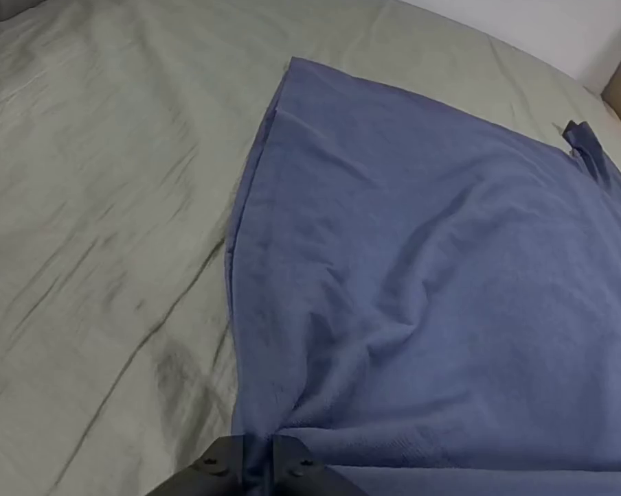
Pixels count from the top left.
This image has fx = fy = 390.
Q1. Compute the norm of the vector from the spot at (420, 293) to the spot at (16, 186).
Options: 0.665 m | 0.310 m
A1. 0.310 m

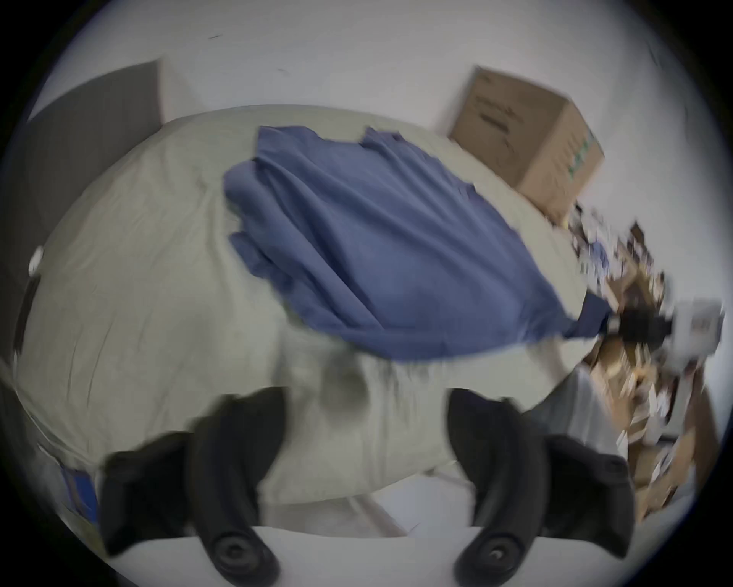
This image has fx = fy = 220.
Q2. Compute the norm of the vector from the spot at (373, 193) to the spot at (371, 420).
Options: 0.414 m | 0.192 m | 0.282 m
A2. 0.282 m

